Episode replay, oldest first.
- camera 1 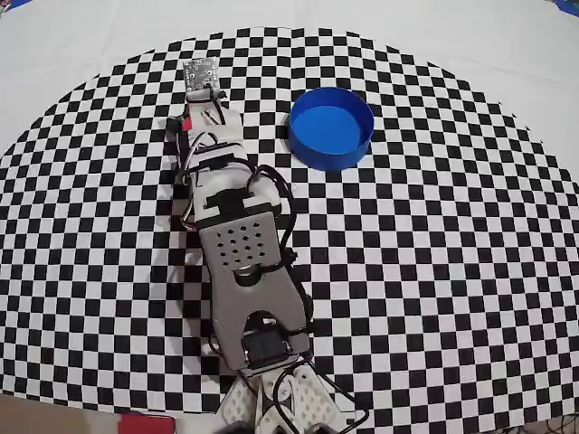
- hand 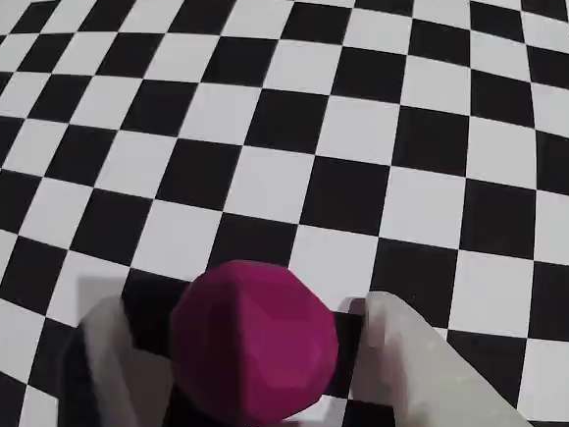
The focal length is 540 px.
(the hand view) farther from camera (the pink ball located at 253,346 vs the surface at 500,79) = The surface at 500,79
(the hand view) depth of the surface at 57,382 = 120 mm
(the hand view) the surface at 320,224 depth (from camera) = 133 mm
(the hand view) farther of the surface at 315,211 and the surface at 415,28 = The surface at 415,28
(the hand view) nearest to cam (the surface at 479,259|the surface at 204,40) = The surface at 479,259
